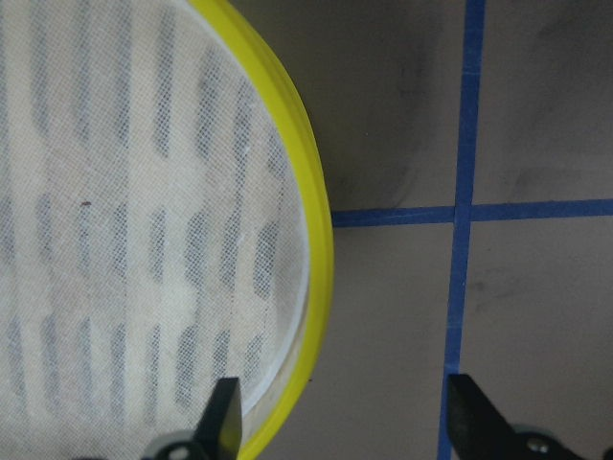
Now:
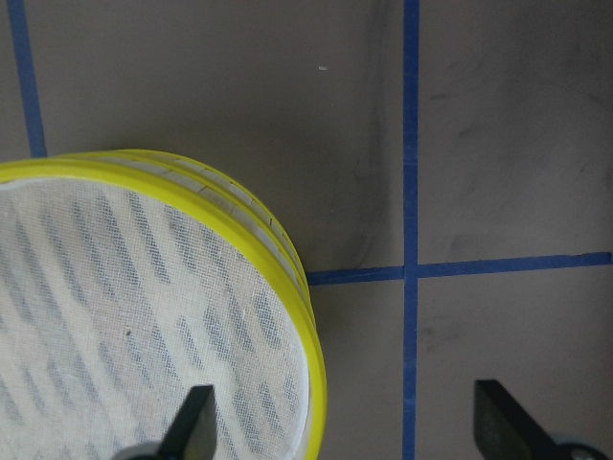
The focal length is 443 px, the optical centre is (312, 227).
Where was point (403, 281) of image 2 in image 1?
[453, 224]
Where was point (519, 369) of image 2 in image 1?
[588, 335]
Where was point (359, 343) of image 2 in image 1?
[395, 297]
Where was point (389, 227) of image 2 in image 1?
[438, 157]
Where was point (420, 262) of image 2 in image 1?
[475, 201]
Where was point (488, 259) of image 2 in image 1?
[563, 200]
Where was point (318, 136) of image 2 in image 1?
[352, 35]
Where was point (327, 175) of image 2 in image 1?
[362, 88]
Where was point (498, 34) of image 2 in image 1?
out of view
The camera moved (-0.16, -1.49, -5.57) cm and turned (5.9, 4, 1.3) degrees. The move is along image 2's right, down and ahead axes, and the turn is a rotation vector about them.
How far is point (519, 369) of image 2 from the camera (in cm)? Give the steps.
Match in image 1: (588, 335)
Lens distortion: small
Without the rotation = (588, 335) rotated by (-5.9, -4, -1.3) degrees = (557, 373)
Shift in x = 557 − 519 = 38 px
Pixels from centre = 557 − 312 = 245 px
Depth = (focal length × move right − pixels from centre × move ahead) / shift = (443 × (-0.16) − 245 × (-5.57)) / 38 = (-70.88 − (-1364.65)) / 38 = 1293.77 / 38 = 34.0 cm
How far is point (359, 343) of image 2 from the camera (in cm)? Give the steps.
Match in image 1: (395, 297)
Lens distortion: small
Without the rotation = (395, 297) rotated by (-5.9, -4, -1.3) degrees = (367, 342)
Shift in x = 367 − 359 = 8 px, too small to triangulate
Estimated depth ≈ 32.7 cm
